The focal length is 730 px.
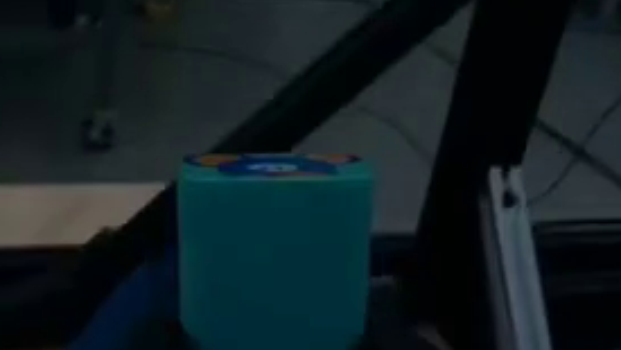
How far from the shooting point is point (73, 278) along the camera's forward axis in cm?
37.6

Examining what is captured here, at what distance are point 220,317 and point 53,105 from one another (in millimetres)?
2649

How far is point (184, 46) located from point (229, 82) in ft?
1.496

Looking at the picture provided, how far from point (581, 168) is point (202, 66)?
1.519m

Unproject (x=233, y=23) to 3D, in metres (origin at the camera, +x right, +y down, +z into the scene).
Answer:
(-0.398, -0.762, 3.732)

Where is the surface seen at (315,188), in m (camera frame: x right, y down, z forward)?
(0.000, 0.002, 0.092)

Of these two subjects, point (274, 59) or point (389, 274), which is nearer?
point (389, 274)

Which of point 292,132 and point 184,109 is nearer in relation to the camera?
point 292,132

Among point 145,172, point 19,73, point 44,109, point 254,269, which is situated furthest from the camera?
point 19,73

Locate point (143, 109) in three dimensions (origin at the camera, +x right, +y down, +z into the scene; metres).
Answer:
(-0.613, -0.239, 2.632)

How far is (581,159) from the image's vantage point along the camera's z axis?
103.84 inches

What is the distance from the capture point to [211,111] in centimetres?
269.8

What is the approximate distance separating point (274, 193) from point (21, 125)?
2485 mm

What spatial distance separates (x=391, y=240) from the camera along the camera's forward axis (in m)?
0.483

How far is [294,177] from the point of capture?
0.301 ft

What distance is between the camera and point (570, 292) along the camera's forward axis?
0.465 metres

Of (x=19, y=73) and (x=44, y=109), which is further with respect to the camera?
(x=19, y=73)

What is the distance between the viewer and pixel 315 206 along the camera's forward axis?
0.092 meters

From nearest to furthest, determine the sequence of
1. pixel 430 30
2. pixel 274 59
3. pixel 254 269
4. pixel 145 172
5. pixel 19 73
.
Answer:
pixel 254 269 → pixel 430 30 → pixel 145 172 → pixel 19 73 → pixel 274 59

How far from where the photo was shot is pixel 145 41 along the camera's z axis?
330.7 cm

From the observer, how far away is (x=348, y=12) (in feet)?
13.733

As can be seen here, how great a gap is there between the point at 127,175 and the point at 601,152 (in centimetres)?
165.5

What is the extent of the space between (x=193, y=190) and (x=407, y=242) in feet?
1.303
